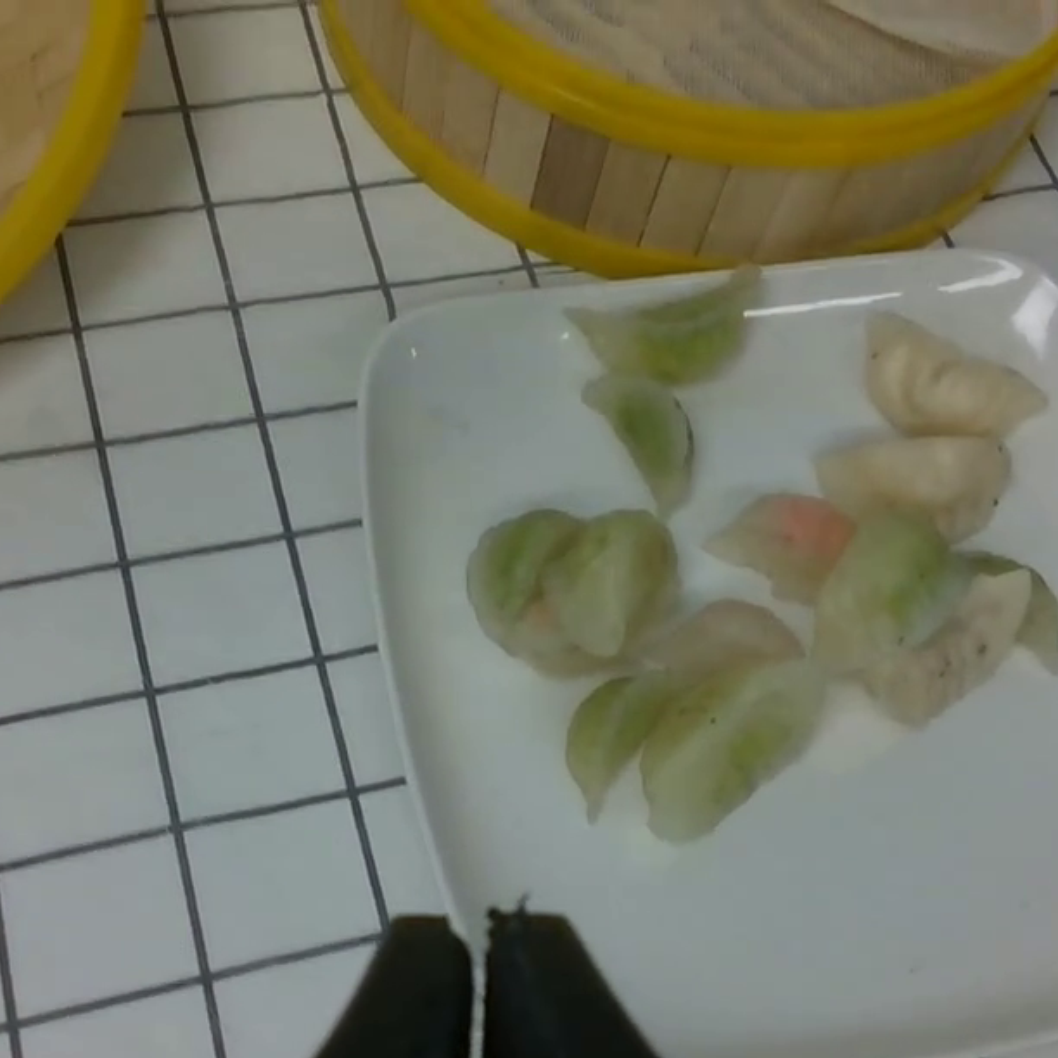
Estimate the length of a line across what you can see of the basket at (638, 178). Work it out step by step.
Actual size: about 20.2 cm
Edge pixels: (384, 138), (1024, 138)
Size in pixels = 1024 - 384 = 640 px
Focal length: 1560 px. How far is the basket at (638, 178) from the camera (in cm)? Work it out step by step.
Distance = focal length * actual size / size in pixels = 1560 * 20.2 / 640 = 49.2 cm
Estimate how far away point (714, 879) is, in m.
0.414
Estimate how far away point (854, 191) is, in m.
0.462
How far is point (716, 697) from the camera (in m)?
0.411
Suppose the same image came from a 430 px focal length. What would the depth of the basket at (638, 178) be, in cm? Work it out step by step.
Distance = focal length * actual size / size in pixels = 430 * 20.2 / 640 = 13.6 cm
